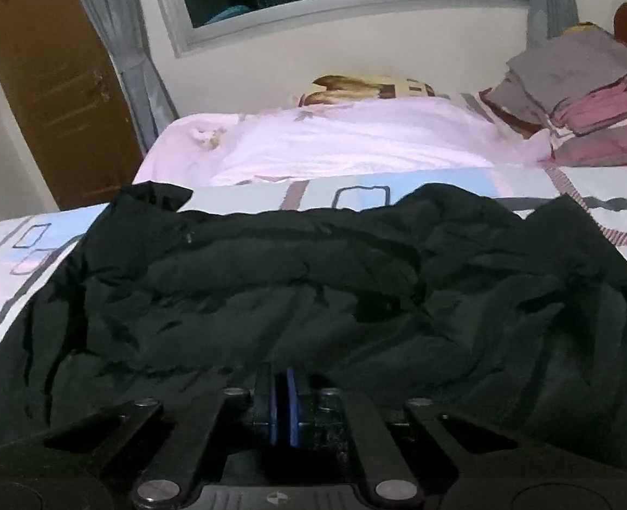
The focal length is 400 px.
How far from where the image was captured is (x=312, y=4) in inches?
59.11

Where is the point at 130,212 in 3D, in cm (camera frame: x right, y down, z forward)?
(-16.2, -4.0, 33.3)

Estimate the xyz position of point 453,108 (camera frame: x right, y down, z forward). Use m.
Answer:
(0.280, -0.290, 0.731)

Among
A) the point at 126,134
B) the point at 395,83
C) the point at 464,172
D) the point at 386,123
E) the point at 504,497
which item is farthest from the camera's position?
the point at 126,134

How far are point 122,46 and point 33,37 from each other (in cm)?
65.3

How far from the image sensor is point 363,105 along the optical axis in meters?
0.758

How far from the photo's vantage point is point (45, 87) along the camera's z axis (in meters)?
1.701

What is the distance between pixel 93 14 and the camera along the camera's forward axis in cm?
136.9

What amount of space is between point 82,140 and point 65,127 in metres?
0.138

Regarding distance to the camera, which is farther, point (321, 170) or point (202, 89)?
point (202, 89)

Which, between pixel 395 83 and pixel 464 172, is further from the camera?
pixel 395 83

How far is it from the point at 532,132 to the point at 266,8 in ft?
3.945

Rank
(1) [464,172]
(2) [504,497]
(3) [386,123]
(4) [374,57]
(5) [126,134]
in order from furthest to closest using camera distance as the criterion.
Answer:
(5) [126,134] > (4) [374,57] > (3) [386,123] > (1) [464,172] > (2) [504,497]

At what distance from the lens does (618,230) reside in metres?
0.320

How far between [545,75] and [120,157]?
6.541ft

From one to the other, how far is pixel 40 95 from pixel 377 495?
2.438 meters

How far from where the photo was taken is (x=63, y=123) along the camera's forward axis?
1833 mm

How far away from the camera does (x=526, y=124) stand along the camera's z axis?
3.771 ft

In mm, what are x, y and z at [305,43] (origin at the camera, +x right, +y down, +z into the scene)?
(-19, -916, 1581)

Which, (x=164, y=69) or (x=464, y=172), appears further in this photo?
(x=164, y=69)

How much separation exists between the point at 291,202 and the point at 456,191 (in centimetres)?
21.9

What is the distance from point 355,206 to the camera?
1.473 ft

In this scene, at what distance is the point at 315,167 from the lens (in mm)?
620
